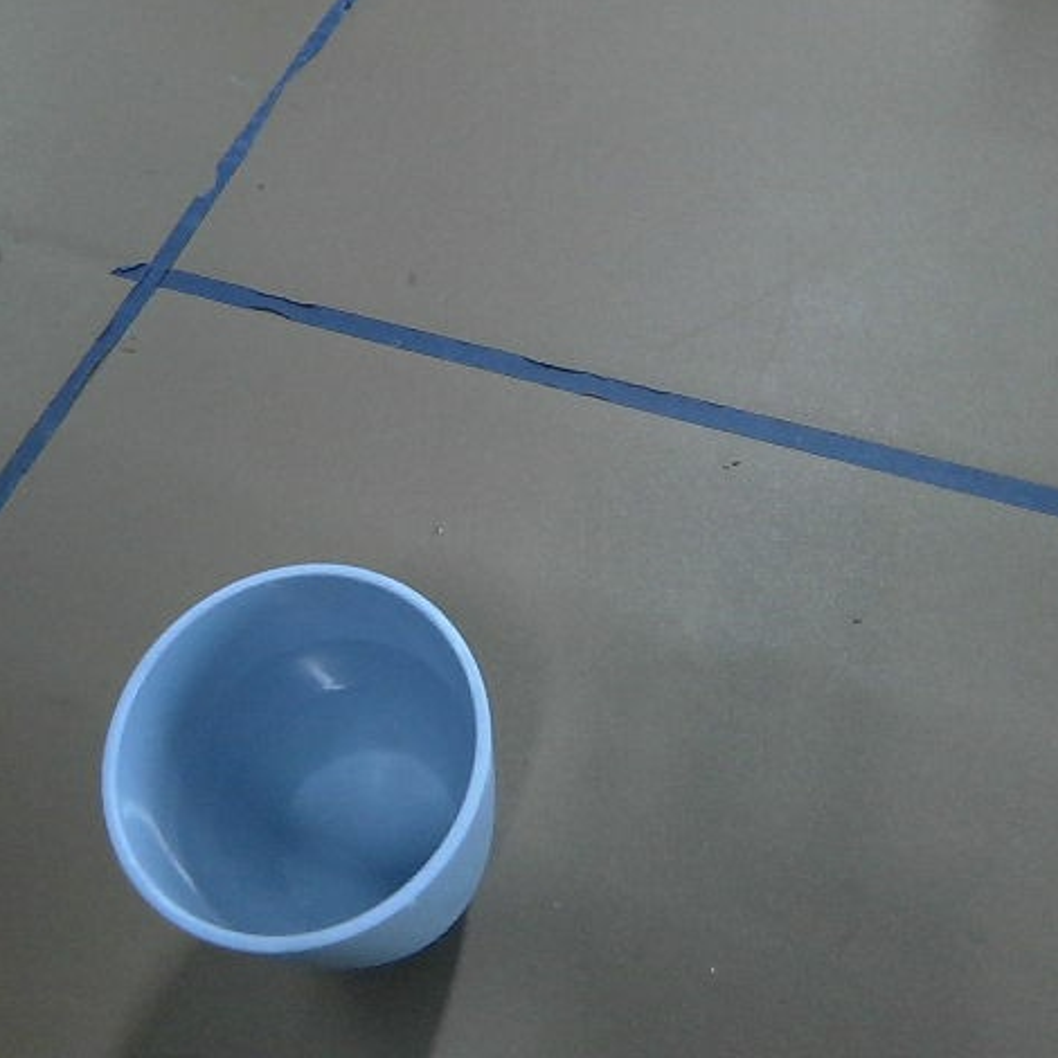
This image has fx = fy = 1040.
Confirm or deny: the cup near (x=298, y=782) is wider than 12 centimetres. Yes or no?
No.

